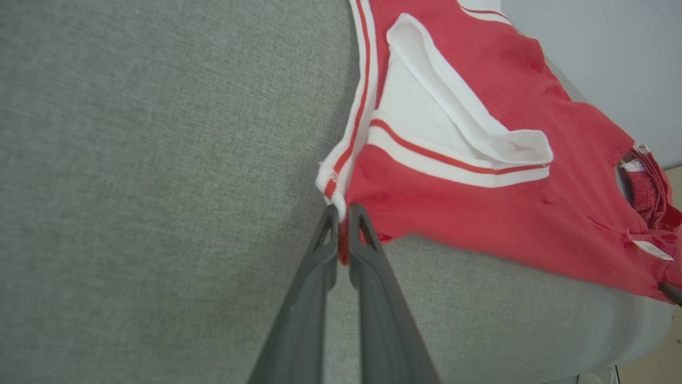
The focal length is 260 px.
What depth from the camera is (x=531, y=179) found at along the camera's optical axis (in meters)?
0.178

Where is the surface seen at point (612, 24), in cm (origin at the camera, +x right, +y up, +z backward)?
(56.6, 33.2, -49.5)

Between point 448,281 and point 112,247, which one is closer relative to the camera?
point 112,247

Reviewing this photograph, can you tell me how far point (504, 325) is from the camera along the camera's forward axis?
0.181 metres

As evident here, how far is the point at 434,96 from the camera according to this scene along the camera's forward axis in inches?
6.21

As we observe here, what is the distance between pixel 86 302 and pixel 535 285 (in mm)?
265

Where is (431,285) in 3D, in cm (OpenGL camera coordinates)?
(5.4, -5.9, -15.0)

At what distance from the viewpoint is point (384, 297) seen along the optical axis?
0.064 metres

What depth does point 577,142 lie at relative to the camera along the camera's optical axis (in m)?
0.264

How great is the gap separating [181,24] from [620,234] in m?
0.412

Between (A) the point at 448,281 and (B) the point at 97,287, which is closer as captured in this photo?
(B) the point at 97,287

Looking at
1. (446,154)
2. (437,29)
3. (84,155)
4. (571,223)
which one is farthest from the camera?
(571,223)

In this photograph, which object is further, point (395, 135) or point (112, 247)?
point (395, 135)

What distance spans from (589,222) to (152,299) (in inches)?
12.20

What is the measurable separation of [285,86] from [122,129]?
0.066 m

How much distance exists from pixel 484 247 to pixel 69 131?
0.687 feet

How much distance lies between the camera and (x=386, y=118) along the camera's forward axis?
13.8cm

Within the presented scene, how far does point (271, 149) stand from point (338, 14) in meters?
0.096

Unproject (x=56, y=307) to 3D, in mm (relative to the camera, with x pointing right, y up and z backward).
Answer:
(-93, -41, -80)

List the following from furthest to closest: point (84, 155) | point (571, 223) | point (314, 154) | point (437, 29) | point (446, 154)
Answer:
point (571, 223) > point (437, 29) > point (446, 154) > point (314, 154) > point (84, 155)

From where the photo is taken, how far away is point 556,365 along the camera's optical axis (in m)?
0.226

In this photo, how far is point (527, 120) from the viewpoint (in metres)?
0.213

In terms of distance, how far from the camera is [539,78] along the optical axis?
0.238 meters
